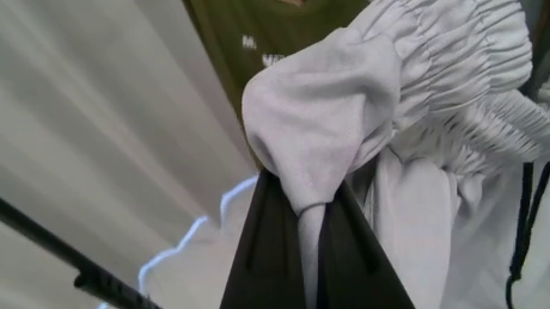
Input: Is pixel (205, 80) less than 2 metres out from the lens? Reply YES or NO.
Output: YES.
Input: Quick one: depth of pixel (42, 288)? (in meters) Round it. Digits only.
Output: 1.2
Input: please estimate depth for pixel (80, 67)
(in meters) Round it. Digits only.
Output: 1.0
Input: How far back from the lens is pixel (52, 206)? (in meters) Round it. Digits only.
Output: 1.1
